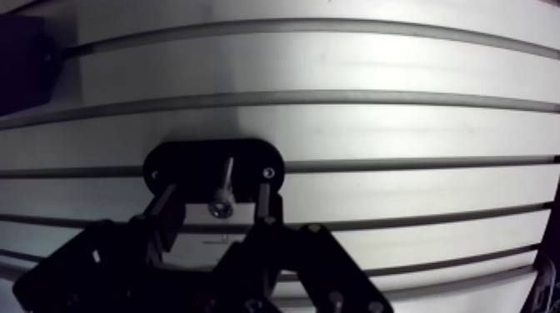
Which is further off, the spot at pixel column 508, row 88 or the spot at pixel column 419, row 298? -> the spot at pixel column 419, row 298
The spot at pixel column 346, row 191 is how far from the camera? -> approximately 235 mm
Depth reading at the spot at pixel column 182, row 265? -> approximately 259 mm
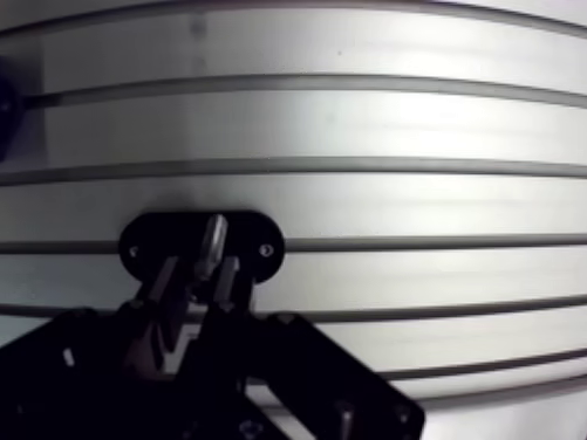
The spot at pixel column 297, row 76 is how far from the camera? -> approximately 259 mm
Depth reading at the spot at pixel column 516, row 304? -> approximately 298 mm
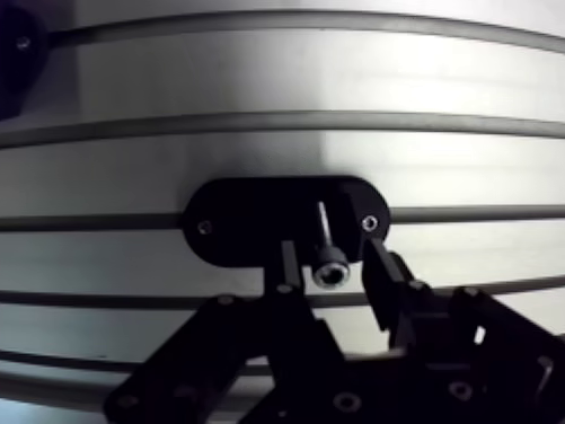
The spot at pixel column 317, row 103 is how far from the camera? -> approximately 204 mm
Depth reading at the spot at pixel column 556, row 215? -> approximately 235 mm
